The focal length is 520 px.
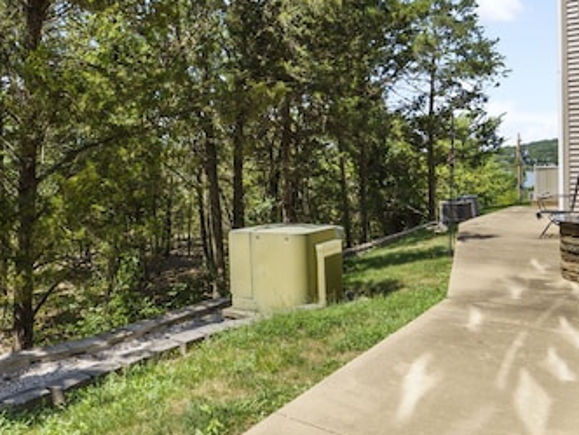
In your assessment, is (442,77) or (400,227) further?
(400,227)

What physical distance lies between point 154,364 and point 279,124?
34.0 ft

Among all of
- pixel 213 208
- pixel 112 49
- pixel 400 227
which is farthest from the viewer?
pixel 400 227

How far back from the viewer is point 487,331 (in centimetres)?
510

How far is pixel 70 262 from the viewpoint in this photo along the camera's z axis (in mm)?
9202

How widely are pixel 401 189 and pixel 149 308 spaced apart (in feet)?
48.6

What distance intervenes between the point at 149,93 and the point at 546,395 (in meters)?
5.80

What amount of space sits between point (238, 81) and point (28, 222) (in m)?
5.68

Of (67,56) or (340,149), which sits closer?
(67,56)

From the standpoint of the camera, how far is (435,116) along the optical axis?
70.2 feet

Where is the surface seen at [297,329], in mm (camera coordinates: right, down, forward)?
(48, 1129, 5620)

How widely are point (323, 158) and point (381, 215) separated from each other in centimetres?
480

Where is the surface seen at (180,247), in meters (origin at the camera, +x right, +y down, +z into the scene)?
(-7.08, 1.82, 33.29)

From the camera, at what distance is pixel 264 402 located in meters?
3.81

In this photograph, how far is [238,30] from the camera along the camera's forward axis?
453 inches

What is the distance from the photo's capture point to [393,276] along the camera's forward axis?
29.6ft

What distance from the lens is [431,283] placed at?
7.87 m

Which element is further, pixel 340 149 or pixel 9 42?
pixel 340 149

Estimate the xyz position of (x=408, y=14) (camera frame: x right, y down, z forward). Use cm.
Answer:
(355, -615, 1578)

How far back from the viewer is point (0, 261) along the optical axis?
256 inches

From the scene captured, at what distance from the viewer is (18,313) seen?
7206 millimetres

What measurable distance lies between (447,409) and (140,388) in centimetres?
228

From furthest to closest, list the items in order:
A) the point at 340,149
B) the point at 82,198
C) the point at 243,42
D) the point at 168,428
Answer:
the point at 340,149 → the point at 243,42 → the point at 82,198 → the point at 168,428
